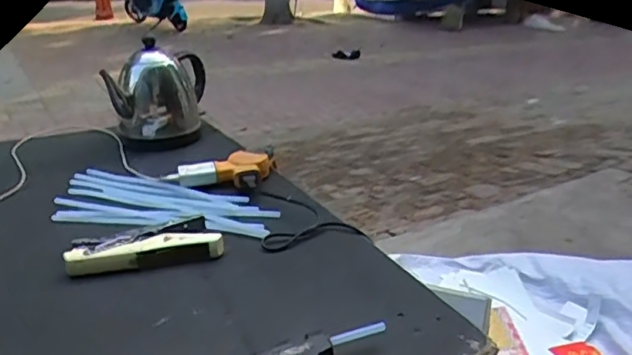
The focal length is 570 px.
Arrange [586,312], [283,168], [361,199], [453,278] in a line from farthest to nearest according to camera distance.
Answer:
[283,168] > [361,199] > [453,278] > [586,312]

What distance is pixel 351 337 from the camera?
1.650ft

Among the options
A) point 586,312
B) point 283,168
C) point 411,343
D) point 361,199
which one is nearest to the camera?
point 411,343

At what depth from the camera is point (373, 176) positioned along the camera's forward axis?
2344 millimetres

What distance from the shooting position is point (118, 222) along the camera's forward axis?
0.722m

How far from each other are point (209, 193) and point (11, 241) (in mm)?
253

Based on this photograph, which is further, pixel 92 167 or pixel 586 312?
pixel 586 312

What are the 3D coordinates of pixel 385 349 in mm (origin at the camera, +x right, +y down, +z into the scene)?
(62, 155, 512)

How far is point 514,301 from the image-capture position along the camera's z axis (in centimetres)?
136.8

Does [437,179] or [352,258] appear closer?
[352,258]

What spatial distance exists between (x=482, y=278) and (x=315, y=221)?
880 mm

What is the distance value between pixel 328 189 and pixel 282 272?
4.899 ft

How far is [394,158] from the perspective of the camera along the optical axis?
8.413 feet

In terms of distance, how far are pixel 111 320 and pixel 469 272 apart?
1098 mm

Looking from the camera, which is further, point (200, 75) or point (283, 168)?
point (283, 168)

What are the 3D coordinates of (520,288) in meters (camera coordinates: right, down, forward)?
(0.505, 0.274, 1.407)

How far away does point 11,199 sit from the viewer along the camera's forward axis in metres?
0.790

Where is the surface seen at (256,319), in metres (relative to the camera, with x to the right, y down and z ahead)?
(-0.057, 0.136, 0.546)

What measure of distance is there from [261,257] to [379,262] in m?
0.134

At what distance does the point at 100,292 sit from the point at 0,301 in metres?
0.099

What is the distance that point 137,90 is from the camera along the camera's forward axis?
0.954m

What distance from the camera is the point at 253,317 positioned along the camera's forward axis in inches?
21.56

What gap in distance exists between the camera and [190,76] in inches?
40.09
